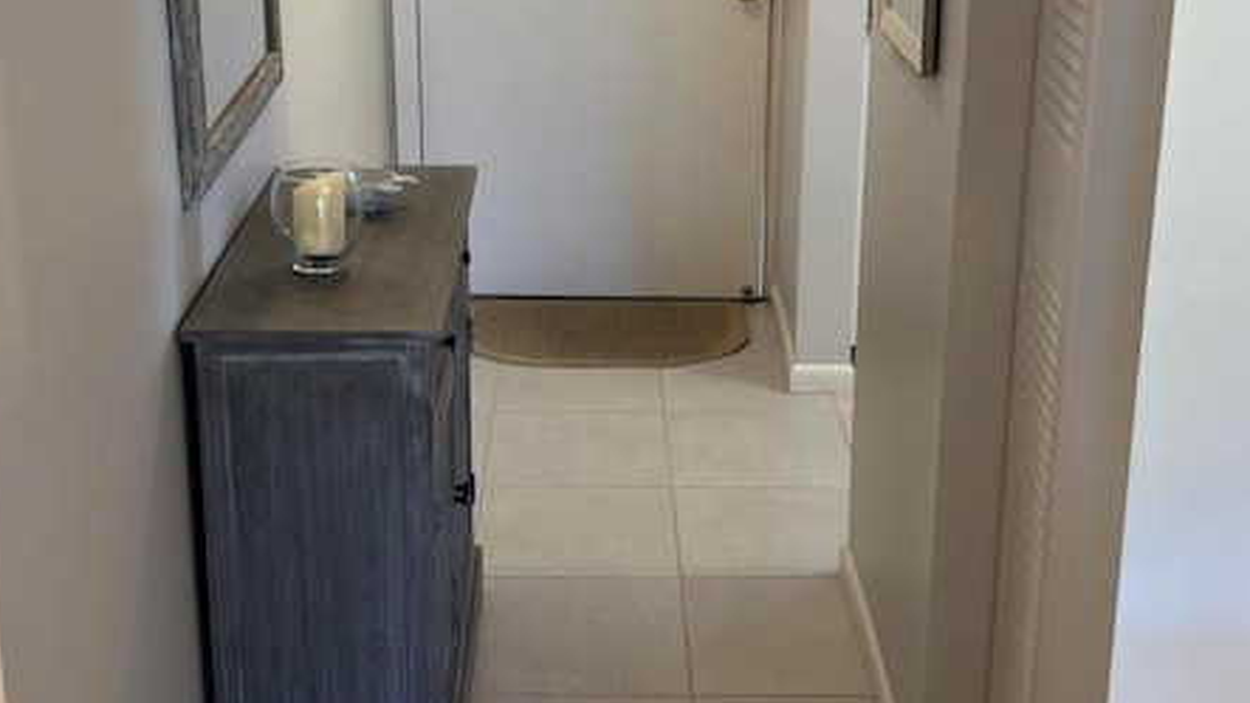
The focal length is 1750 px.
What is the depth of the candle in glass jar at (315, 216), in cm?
244.1
